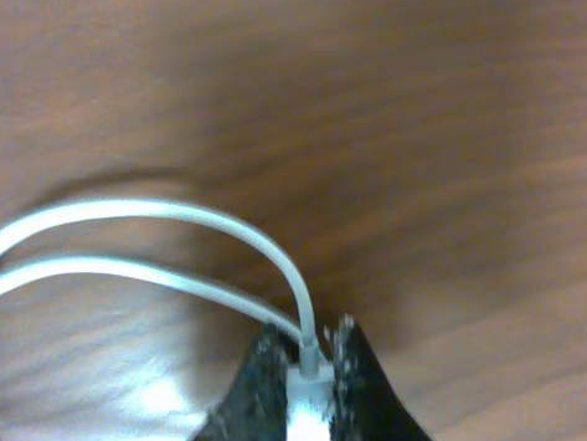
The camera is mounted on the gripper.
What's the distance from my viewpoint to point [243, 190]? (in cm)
9.8

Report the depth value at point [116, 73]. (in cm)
9.5

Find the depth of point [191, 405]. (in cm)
10.0

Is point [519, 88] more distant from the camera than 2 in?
Yes

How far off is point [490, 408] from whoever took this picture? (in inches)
4.1

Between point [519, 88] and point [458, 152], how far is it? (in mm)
21

